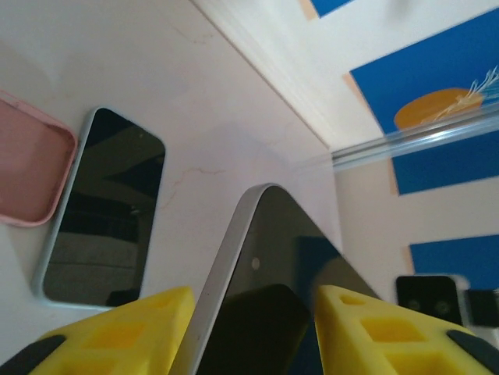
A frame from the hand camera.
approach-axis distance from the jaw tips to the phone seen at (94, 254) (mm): 99
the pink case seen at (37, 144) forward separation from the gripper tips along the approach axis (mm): 126
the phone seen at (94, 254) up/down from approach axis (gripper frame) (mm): down by 60
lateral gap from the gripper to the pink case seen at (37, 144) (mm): left by 145
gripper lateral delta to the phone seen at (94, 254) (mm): left by 109
